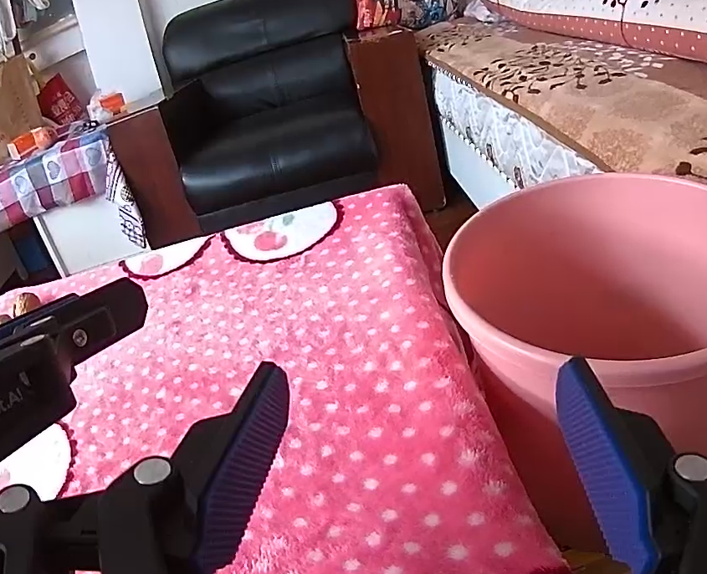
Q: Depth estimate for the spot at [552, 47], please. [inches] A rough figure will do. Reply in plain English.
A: The distance between the lens and the spot at [552, 47] is 35in.
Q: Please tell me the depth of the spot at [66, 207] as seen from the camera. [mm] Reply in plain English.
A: The camera is separated from the spot at [66, 207] by 1464mm.
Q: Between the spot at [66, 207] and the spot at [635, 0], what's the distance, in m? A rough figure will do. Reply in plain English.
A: The segment joining the spot at [66, 207] and the spot at [635, 0] has a length of 1.63m.
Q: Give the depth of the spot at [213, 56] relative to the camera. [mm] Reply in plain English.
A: The estimated depth of the spot at [213, 56] from the camera is 1696mm.
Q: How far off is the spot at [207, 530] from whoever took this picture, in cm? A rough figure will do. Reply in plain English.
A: The distance between the lens and the spot at [207, 530] is 7cm.
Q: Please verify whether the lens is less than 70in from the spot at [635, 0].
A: Yes.
